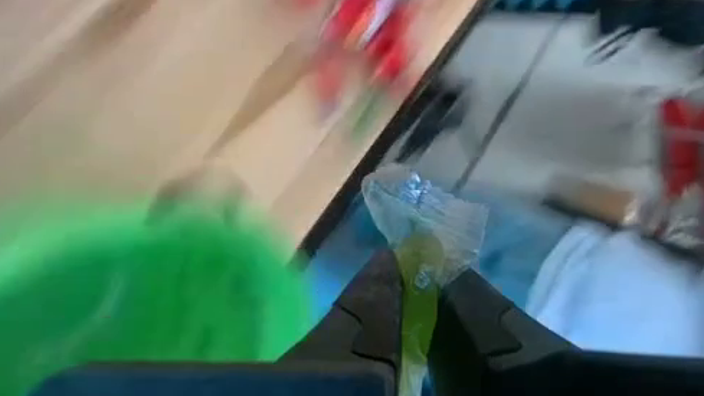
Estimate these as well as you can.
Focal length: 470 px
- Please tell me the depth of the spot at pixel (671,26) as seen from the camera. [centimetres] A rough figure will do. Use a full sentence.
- The spot at pixel (671,26) lies at roughly 68cm from the camera.
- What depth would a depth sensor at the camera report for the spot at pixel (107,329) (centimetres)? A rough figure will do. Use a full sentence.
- Measured from the camera, the spot at pixel (107,329) is 30cm away.
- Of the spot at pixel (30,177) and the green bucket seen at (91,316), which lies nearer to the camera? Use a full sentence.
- In the comparison between the spot at pixel (30,177) and the green bucket seen at (91,316), the closer to the camera is the spot at pixel (30,177).
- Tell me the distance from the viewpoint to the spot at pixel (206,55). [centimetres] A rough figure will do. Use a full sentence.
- Looking through the camera, the spot at pixel (206,55) is about 30cm away.
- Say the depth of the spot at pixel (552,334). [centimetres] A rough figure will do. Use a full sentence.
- Relative to the camera, the spot at pixel (552,334) sits at a depth of 7cm.
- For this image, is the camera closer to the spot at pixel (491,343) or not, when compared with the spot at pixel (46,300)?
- yes
